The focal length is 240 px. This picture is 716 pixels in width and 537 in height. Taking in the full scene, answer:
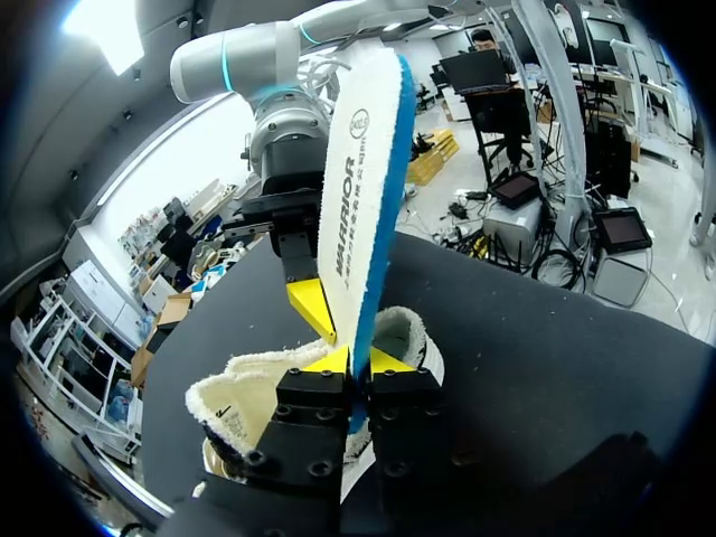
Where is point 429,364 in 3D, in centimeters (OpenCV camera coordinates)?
(4.6, 6.9, 14.5)

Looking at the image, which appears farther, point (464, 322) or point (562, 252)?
point (562, 252)

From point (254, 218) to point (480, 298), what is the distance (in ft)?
0.659

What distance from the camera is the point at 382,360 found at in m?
0.101

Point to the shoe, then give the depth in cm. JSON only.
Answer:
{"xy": [252, 395], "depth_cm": 12.1}

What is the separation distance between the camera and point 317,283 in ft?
0.455

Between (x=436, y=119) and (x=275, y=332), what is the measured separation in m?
4.975

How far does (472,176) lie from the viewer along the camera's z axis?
1811 mm

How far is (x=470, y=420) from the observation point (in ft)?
0.411

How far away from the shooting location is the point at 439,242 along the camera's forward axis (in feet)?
4.485

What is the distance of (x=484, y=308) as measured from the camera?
185 mm

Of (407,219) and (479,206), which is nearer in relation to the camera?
(479,206)

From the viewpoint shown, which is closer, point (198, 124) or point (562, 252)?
point (562, 252)

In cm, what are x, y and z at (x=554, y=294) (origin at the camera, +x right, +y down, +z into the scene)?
(16.9, 2.8, 15.4)

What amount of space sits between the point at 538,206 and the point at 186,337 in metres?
1.319

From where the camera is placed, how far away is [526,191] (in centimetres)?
82.5

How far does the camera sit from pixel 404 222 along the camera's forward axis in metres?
1.759

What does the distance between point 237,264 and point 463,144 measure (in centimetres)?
282.3
